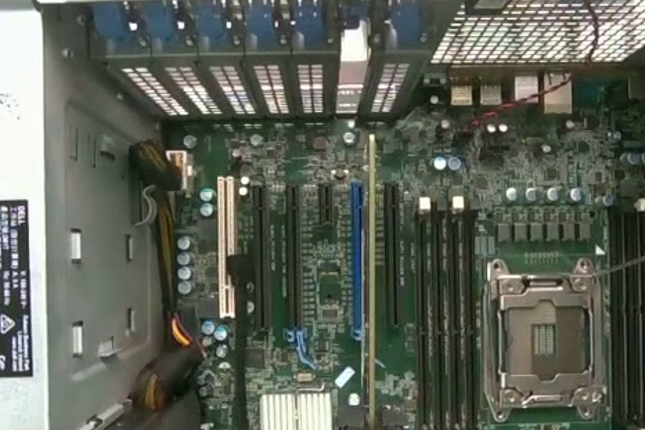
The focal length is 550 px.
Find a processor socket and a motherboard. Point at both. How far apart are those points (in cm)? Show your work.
Processor socket: at (543, 320), depth: about 34.4 cm
Motherboard: at (507, 267), depth: about 34.5 cm
Gap across the image: about 4.0 cm
Depth gap = 34.5 - 34.4 = 0.1 cm
Total distance = sqrt(gap across the image^2 + depth gap^2) = sqrt(4.0^2 + 0.1^2) = 4.0 cm
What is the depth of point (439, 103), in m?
0.344
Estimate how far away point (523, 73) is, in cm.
32.0
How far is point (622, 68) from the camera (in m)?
0.318
